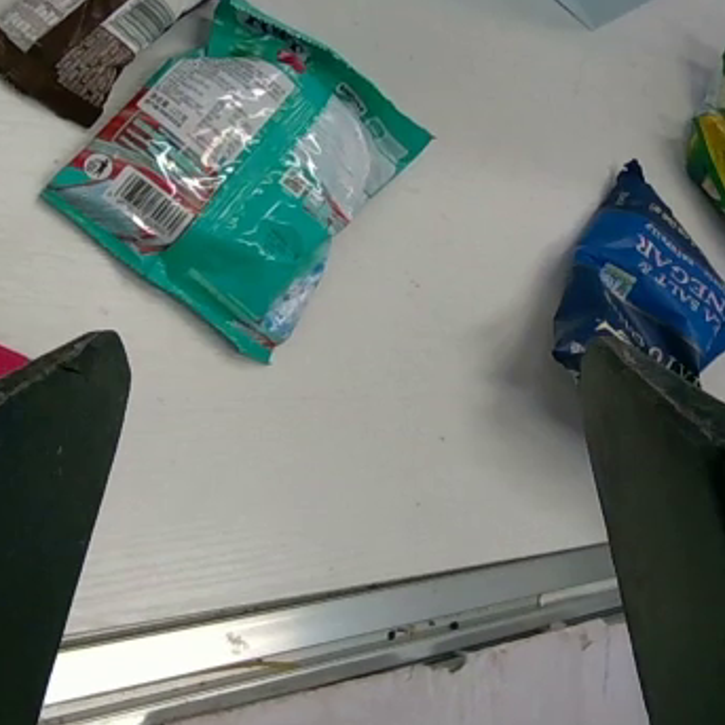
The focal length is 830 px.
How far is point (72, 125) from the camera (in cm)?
37.1
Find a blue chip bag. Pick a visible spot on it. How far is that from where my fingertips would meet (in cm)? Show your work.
Where the fingertips would meet: pixel (349, 353), depth ≈ 14.9 cm
Blue chip bag: pixel (641, 284), depth ≈ 50.9 cm
Ahead = object depth - fingertip depth = 50.9 - 14.9 = 36.0 cm
Right of the fingertips ≈ 16.6 cm
Down from the fingertips ≈ -0.2 cm
Distance = sqrt(ahead^2 + right^2 + down^2) = sqrt(36.0^2 + 16.6^2 + (-0.2)^2) = 39.6 cm
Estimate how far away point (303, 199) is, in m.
0.395
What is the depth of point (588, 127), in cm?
57.5
